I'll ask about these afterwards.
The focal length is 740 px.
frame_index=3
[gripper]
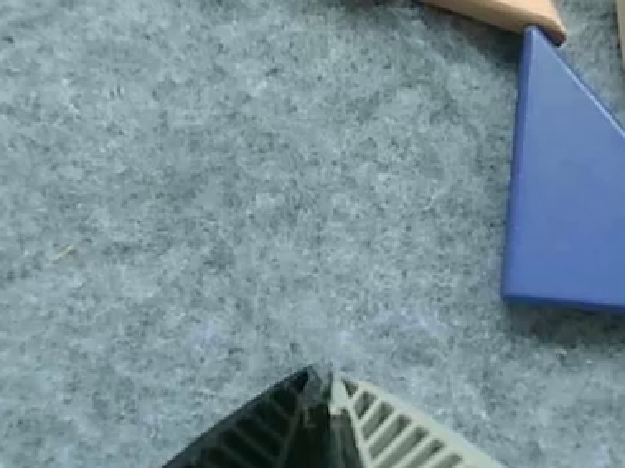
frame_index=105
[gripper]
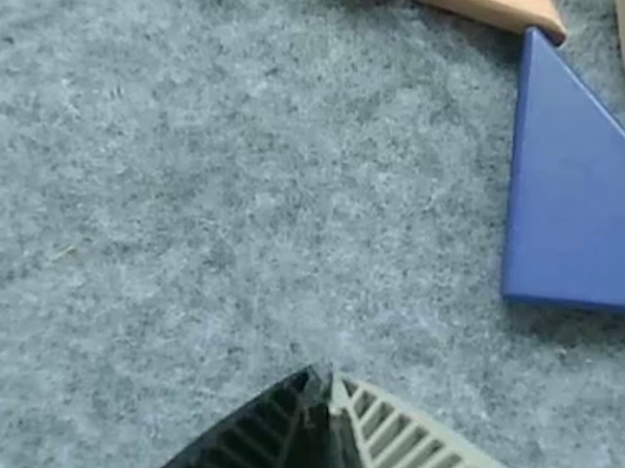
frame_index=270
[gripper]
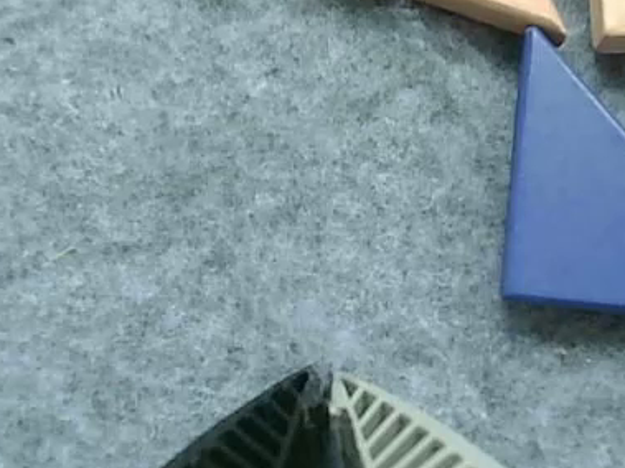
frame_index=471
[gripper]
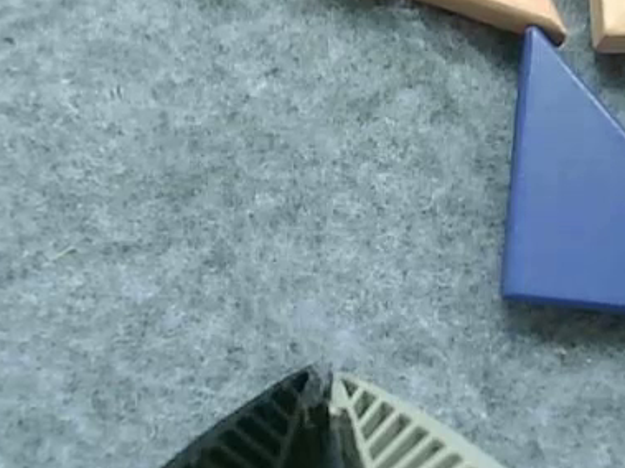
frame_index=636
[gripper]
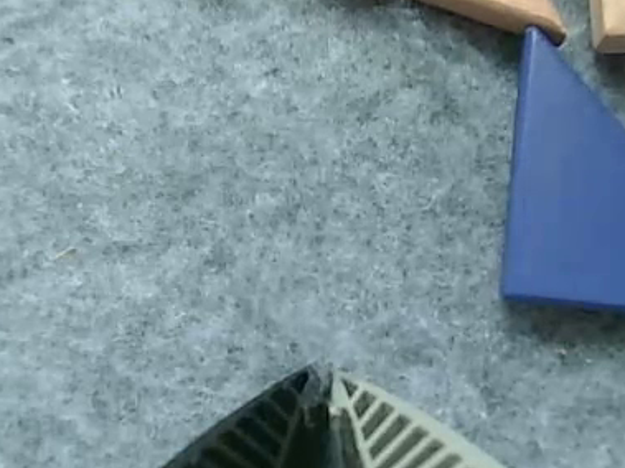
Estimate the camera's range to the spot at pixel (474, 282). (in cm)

It's 13.1 centimeters away.

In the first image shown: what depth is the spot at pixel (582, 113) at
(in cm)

It's roughly 12.2 centimeters from the lens.

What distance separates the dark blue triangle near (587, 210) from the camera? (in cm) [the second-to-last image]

The camera is 12.0 centimeters from the dark blue triangle near (587, 210).

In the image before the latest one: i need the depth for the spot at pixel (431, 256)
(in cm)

The spot at pixel (431, 256) sits about 13.2 centimeters away.

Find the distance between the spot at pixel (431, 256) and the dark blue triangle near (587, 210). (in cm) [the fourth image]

Best guess: 2.8 centimeters.

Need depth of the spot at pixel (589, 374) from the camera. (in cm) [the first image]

12.6 centimeters or so.

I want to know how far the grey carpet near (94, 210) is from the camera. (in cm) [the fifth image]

Around 14.2 centimeters.

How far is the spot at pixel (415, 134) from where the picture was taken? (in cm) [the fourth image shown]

13.5 centimeters.

